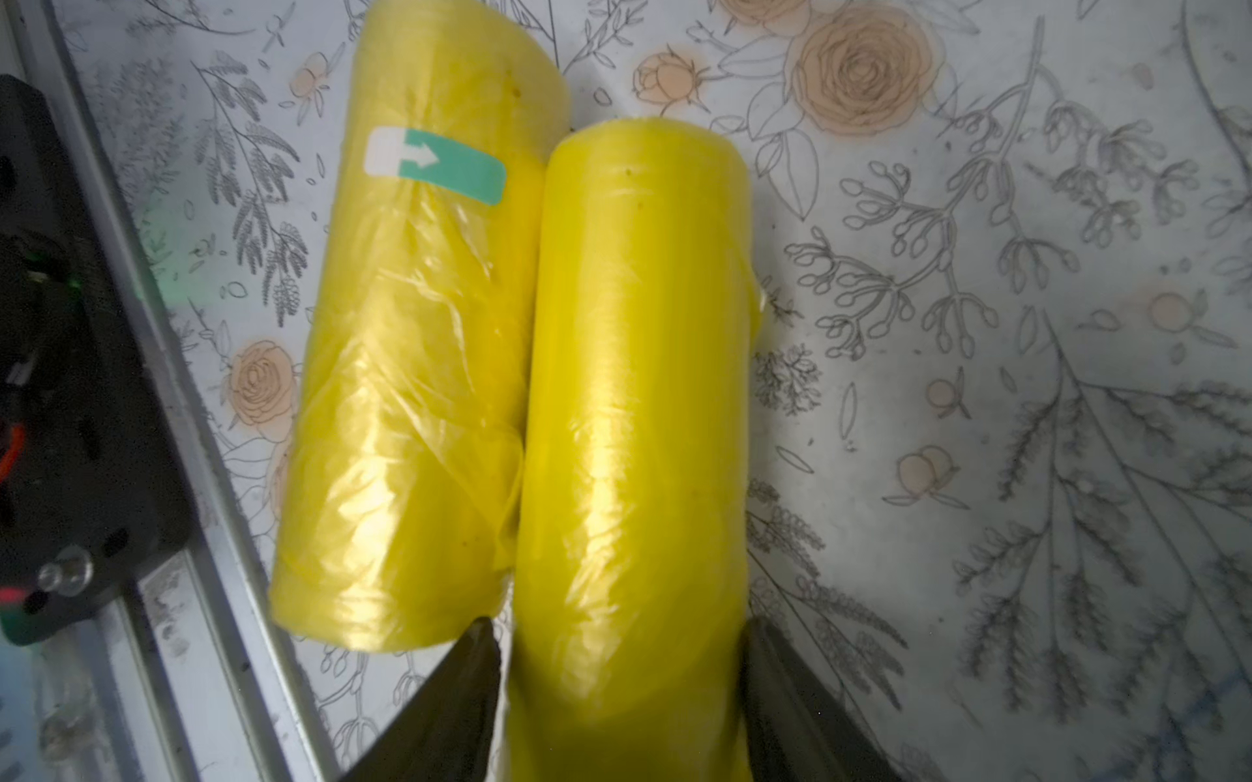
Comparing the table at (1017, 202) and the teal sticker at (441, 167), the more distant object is the table.
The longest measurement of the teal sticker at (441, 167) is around 2.9 centimeters.
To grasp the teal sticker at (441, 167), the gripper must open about 1.0 centimeters.
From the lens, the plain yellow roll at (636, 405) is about 8.1 centimeters away.
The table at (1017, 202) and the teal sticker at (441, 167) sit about 14.4 centimeters from each other.
